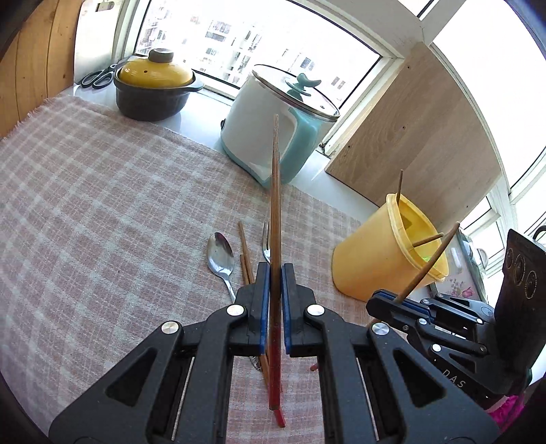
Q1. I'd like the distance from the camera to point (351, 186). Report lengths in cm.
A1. 50.6 cm

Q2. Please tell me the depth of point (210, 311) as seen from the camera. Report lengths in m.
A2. 0.199 m

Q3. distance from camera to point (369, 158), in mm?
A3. 450 mm

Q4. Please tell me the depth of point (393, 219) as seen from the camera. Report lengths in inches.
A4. 8.6 in

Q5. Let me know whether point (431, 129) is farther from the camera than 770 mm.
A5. no

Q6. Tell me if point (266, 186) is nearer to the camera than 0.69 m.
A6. yes

